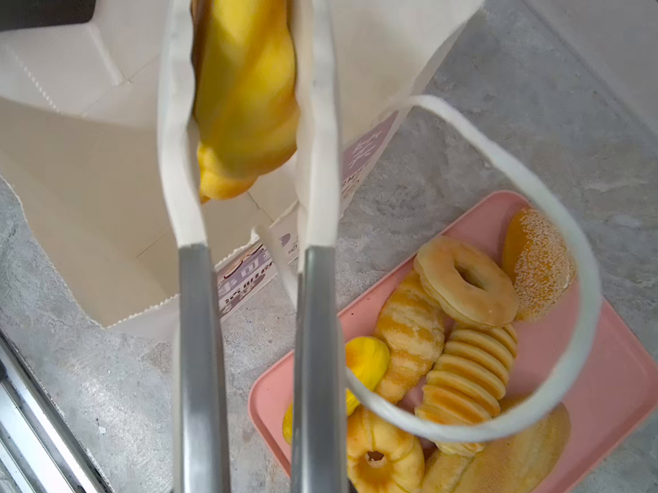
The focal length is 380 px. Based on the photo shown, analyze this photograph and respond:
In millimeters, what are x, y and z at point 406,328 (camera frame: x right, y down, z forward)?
(71, 77, 380)

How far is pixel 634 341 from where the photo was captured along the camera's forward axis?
463mm

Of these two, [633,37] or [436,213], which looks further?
[633,37]

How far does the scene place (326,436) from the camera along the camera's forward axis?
6.5cm

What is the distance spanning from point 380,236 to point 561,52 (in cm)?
32.4

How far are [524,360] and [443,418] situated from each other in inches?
5.60

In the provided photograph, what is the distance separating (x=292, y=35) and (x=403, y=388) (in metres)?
0.34

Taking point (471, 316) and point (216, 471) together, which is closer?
point (216, 471)

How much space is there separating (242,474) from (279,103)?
365 mm

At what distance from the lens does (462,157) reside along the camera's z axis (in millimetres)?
490

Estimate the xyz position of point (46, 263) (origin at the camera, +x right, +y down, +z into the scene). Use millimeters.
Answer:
(-306, 16, 365)

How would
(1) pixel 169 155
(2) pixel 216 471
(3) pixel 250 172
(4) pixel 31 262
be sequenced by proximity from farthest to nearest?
(4) pixel 31 262 > (3) pixel 250 172 > (1) pixel 169 155 > (2) pixel 216 471

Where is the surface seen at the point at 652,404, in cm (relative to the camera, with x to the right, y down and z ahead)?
(33.0, 15.7, 45.1)

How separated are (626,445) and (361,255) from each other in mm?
336

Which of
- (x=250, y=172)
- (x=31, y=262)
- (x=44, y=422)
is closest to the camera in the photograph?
(x=250, y=172)

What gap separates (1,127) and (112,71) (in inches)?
2.69

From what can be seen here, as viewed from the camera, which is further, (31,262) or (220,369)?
(31,262)

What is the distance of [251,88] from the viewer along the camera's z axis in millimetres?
105

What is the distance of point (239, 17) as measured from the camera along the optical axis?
0.326ft

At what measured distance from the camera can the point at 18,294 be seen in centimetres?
35.2

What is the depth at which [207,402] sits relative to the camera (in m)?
0.06

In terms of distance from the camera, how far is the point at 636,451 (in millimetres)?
452

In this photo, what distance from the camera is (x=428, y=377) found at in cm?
39.1
